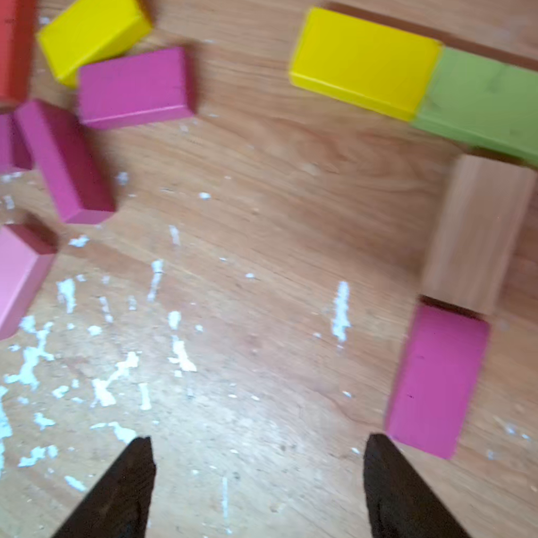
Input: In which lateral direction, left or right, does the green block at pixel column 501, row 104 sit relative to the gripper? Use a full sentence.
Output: To grasp the green block at pixel column 501, row 104, the jaws have to slide right.
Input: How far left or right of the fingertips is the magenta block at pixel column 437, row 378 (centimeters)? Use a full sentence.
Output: Measured left/right from the fingertips, the magenta block at pixel column 437, row 378 sits 7.8 centimeters to the right.
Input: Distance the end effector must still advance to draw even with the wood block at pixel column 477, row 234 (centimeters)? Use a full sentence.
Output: The axial distance from the jaws to the wood block at pixel column 477, row 234 is 8.3 centimeters.
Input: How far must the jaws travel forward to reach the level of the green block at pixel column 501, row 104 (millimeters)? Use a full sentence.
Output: Only counting the approach direction, the green block at pixel column 501, row 104 is forward of the fingertip plane by 100 millimeters.
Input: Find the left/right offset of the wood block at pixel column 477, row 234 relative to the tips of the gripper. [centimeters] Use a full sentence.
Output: To line the gripper up with the wood block at pixel column 477, row 234, it needs to move 9.3 centimeters to the right.
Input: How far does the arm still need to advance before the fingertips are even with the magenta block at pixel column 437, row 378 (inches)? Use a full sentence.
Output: Looking down the gripper's axis, the fingertips are behind the magenta block at pixel column 437, row 378 by 2.3 inches.
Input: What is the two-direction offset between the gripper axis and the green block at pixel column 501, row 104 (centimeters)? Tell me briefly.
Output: Shift 10.0 centimeters to the right and 7.3 centimeters up.
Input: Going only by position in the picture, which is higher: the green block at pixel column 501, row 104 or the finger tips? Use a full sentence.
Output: In the picture, the green block at pixel column 501, row 104 appears higher than the finger tips.
